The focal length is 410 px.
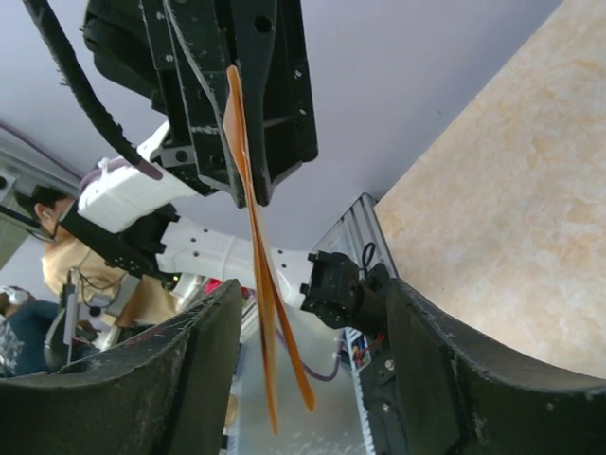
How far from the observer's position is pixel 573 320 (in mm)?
377

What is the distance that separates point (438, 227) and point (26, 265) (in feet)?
12.100

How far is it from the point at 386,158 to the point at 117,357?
76.6 cm

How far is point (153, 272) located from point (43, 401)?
1.680 ft

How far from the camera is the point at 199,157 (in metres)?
0.192

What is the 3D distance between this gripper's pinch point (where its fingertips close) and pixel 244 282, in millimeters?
407

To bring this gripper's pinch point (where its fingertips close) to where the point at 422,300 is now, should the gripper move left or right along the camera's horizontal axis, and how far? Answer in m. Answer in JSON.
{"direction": "right", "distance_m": 0.031}

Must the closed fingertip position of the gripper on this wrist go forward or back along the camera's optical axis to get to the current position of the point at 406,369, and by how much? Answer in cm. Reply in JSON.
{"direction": "back", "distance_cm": 3.7}

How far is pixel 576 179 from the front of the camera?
0.442 meters

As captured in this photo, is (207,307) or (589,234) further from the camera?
(589,234)

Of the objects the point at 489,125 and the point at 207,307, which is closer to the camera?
the point at 207,307

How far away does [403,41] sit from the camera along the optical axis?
2.218 ft

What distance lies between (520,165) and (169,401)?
1.816ft

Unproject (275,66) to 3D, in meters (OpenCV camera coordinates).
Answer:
(-0.013, -0.076, 0.194)

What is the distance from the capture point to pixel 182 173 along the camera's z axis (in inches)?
14.50

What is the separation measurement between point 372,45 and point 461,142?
21.9cm

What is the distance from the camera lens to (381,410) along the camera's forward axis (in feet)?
1.719

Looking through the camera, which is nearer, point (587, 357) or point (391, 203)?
point (587, 357)

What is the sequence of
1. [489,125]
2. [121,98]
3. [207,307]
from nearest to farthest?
[207,307] → [489,125] → [121,98]

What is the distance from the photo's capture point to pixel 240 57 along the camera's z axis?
6.37 inches

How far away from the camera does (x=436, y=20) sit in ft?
2.163

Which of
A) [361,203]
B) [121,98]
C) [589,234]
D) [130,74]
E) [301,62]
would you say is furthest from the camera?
[361,203]

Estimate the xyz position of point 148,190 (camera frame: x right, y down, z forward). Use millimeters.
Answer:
(-151, -37, 410)

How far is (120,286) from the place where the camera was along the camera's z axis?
0.925 meters

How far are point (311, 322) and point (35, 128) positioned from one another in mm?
594

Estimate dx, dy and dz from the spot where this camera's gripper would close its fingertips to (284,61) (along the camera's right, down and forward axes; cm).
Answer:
(-1.3, -10.1, 4.7)

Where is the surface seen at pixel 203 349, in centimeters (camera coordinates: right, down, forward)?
(-2.3, 2.9, 9.7)
